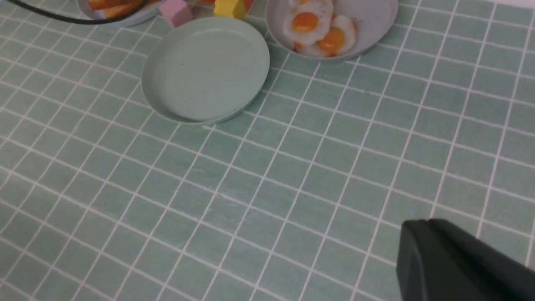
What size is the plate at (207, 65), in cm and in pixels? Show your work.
Actual span ≈ 18.6 cm
Edges: (143, 70), (268, 70)
Span in the image = 268 − 143 = 125 px
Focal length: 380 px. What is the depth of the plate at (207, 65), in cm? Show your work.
Depth = focal length × actual span / span in the image = 380 × 18.6 / 125 = 56.5 cm
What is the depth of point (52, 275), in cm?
45.9
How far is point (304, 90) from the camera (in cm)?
51.5
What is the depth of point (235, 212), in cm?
45.3
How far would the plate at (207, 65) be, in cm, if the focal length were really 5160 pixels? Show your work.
Depth = focal length × actual span / span in the image = 5160 × 18.6 / 125 = 767.8 cm
